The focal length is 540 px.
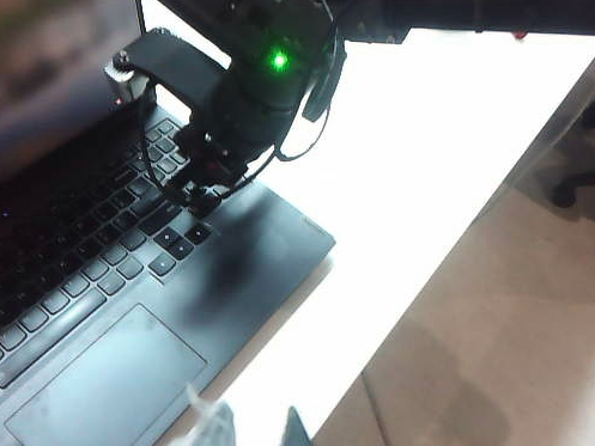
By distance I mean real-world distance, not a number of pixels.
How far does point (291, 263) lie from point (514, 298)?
1.107 meters

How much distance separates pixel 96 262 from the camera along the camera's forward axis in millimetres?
454

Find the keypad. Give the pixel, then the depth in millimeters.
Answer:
[174,225], 484 millimeters

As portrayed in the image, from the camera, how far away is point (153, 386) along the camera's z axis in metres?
0.408

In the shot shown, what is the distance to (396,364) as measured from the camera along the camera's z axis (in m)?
1.279

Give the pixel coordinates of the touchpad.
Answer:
(108,398)

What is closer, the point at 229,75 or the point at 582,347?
the point at 229,75

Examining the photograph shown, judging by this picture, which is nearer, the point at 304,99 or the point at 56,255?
the point at 304,99

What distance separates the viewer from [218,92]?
1.260ft

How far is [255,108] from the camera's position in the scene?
14.64 inches

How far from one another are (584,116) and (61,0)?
5.965ft

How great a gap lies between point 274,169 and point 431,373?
890 millimetres

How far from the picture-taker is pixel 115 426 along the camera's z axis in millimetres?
391

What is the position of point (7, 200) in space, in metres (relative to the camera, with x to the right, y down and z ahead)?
(-0.247, -0.020, 0.472)

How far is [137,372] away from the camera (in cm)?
41.2

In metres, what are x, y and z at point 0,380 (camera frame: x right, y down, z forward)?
(-0.211, 0.112, 0.397)

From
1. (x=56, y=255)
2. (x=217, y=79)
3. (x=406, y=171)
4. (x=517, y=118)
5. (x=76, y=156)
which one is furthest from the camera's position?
(x=517, y=118)

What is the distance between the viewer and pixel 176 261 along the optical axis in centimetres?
46.7

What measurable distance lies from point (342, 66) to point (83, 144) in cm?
28.6
